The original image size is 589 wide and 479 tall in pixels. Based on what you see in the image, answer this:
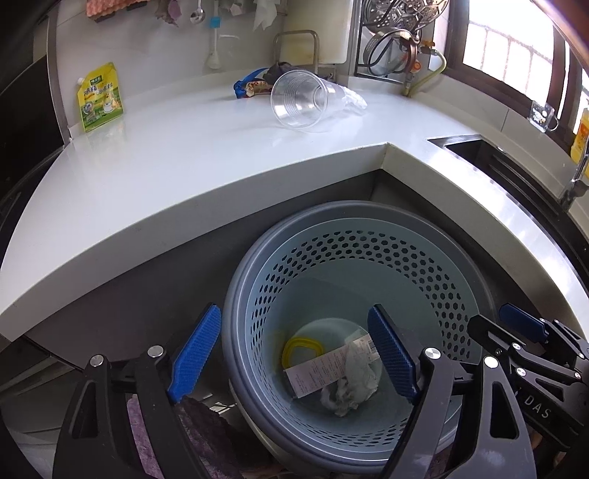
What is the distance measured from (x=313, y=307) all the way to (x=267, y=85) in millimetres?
425

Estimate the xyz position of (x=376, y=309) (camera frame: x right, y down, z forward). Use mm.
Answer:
(38, 29, 98)

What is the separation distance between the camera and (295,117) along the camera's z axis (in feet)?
0.777

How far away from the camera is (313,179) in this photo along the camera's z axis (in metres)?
0.202

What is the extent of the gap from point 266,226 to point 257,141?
0.085m

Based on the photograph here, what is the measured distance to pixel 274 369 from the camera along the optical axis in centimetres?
31.5

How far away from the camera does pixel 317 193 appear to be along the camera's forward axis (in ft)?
0.762

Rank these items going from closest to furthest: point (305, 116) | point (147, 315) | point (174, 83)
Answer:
point (147, 315)
point (305, 116)
point (174, 83)

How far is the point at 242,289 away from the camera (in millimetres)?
176

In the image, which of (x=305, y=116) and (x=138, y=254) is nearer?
(x=138, y=254)

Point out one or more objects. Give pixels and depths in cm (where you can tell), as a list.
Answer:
- yellow-green pouch (99, 98)
- blue wrapper (239, 90): 34.0 cm
- yellow ring (300, 349)
- white counter (183, 162): 17.4 cm
- pale blue perforated bin (434, 265): 24.3 cm
- receipt (316, 368): 34.1 cm

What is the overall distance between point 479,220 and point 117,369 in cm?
29.2

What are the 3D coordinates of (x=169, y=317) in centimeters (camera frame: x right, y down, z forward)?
(-13.0, 7.3, 20.1)

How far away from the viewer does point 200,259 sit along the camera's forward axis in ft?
0.616

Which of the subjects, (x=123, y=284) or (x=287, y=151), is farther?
(x=287, y=151)

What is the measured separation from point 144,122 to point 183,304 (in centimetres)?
33.4

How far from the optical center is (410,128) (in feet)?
0.959

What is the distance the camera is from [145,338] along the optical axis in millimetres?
194
